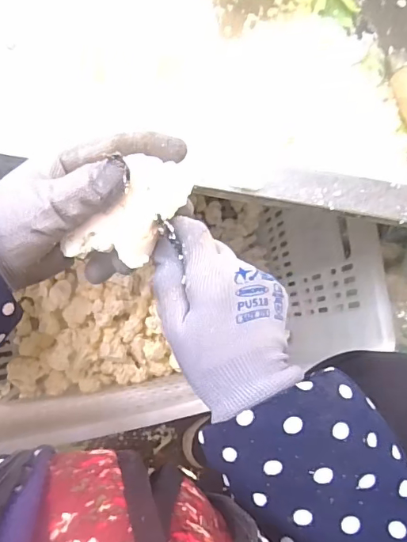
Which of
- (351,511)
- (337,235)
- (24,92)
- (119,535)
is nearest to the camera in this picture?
(119,535)

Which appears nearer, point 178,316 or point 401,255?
point 178,316

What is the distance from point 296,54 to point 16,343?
508 millimetres

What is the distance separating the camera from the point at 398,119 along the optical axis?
1.596 ft

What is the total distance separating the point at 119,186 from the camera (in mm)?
249

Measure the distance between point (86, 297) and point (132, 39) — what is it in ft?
1.132

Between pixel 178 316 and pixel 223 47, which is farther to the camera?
pixel 223 47

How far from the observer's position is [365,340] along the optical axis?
0.592 metres

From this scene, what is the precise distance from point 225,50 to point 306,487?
388mm

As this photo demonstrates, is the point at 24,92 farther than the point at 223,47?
No

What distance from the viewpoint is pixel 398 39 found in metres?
0.506

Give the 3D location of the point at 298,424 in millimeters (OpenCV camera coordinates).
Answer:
(49, 82, 243)

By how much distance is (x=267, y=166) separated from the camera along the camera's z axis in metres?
0.448

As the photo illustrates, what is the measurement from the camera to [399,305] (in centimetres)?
74.6

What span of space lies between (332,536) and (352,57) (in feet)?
1.398

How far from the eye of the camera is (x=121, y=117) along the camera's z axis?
1.421 ft

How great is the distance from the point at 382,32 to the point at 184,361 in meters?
0.396

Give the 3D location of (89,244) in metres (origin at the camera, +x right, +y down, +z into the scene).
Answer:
(-0.070, -0.015, 0.282)

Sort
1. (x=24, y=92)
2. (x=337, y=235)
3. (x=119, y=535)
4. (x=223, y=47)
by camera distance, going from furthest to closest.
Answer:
(x=337, y=235) > (x=223, y=47) > (x=24, y=92) > (x=119, y=535)

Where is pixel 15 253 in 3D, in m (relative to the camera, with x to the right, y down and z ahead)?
(-0.111, -0.010, 0.265)

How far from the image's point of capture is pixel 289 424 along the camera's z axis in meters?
0.244

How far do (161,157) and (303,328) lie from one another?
502 mm

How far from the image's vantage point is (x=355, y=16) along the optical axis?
50.6cm
